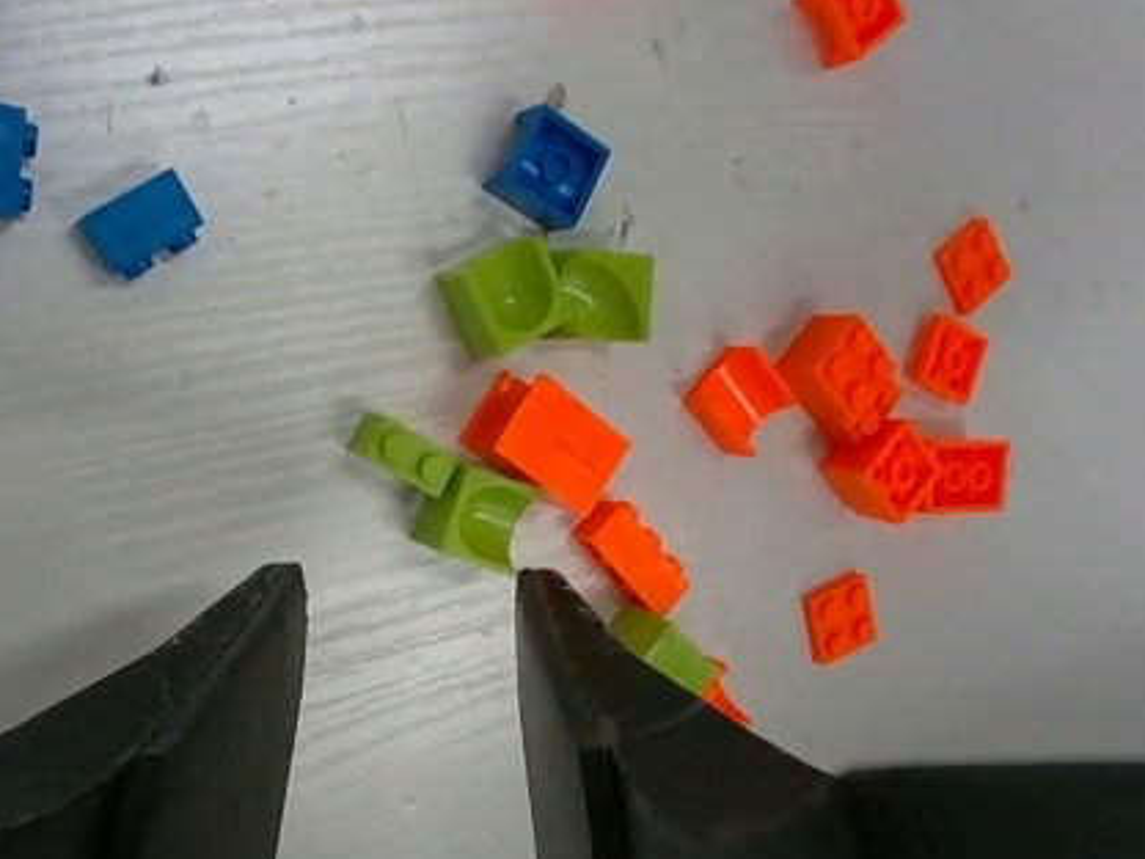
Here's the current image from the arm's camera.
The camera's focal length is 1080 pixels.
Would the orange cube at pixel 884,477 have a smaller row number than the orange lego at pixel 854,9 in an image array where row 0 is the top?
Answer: no
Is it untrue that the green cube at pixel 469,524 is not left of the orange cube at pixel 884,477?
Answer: yes
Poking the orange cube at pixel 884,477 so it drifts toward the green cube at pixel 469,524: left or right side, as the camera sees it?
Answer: right
